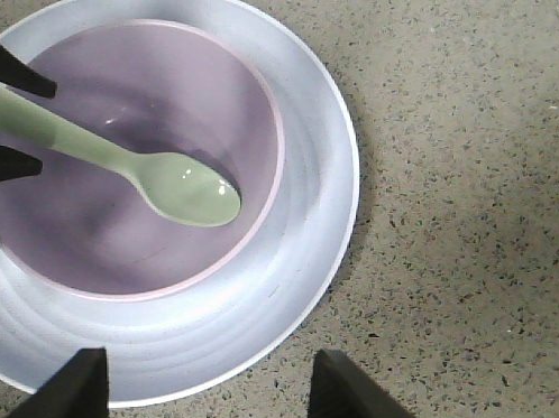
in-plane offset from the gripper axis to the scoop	1.4 cm to the left / 0.3 cm up
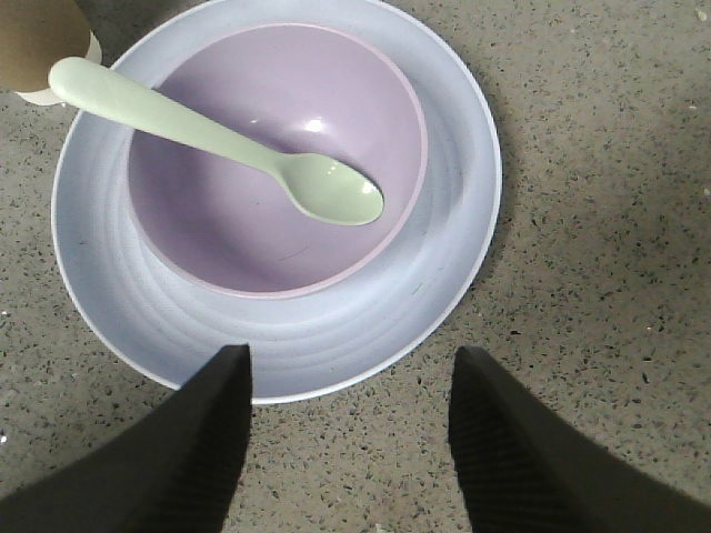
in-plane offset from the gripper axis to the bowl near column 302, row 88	2.6 cm to the left / 4.7 cm up
